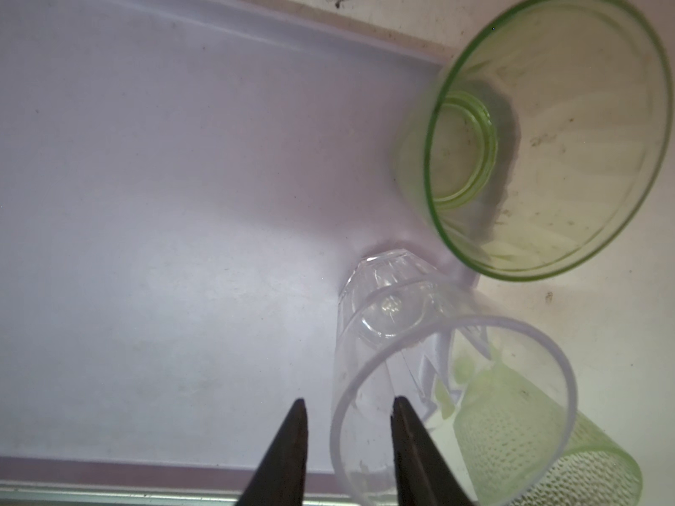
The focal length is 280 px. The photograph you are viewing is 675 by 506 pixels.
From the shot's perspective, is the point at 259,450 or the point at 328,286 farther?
the point at 259,450

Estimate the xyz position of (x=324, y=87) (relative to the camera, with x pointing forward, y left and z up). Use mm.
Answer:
(140, 6, 76)

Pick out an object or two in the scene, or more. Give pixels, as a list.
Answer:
- clear glass (452,394)

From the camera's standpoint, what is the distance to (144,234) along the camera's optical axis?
156 mm

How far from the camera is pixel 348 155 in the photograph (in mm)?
151

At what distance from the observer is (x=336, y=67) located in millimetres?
138

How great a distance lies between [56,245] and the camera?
15.4cm

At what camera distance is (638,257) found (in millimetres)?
183

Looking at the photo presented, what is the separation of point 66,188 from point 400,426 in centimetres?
18.4

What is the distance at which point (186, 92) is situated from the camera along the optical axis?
0.451ft

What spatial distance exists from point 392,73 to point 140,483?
0.289 m

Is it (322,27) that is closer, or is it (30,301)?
(322,27)

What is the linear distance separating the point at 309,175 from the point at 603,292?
21.1cm

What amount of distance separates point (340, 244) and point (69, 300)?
155 mm

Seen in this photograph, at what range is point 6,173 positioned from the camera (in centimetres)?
14.2

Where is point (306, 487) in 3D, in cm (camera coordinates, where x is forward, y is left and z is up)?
(21.7, 2.3, -16.7)

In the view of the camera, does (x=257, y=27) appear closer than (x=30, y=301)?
Yes

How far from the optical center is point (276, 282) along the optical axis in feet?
0.555
